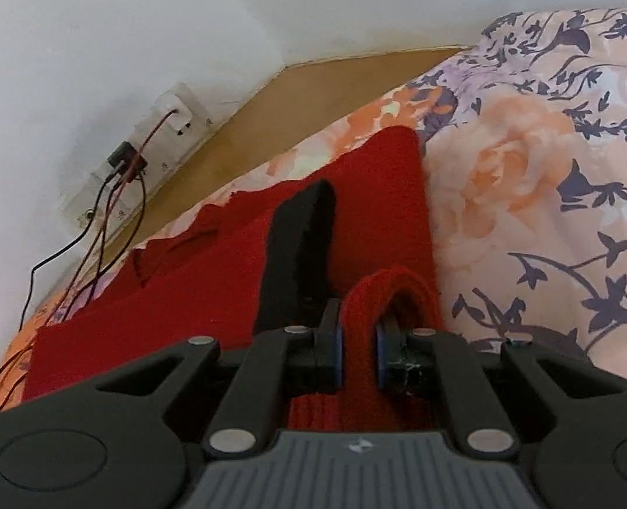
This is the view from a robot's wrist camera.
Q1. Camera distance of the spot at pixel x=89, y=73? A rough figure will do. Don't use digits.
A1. five hundred twenty-seven millimetres

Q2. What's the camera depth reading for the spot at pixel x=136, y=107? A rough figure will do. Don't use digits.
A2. five hundred seventy-eight millimetres

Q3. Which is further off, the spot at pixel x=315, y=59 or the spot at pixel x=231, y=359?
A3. the spot at pixel x=315, y=59

